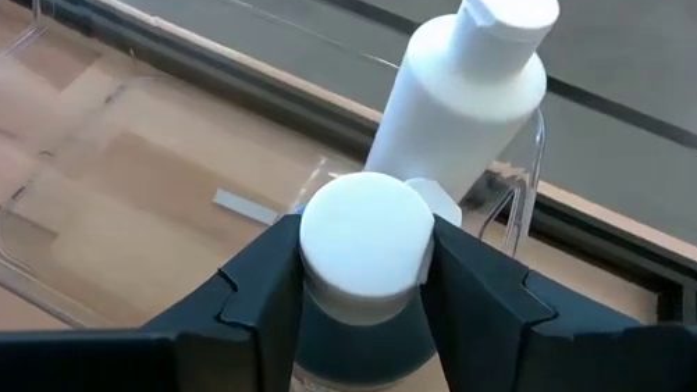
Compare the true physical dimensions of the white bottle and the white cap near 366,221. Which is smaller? the white cap
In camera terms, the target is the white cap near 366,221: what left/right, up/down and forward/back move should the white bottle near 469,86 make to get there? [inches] left 1.5 inches, down 1.4 inches, back 2.0 inches
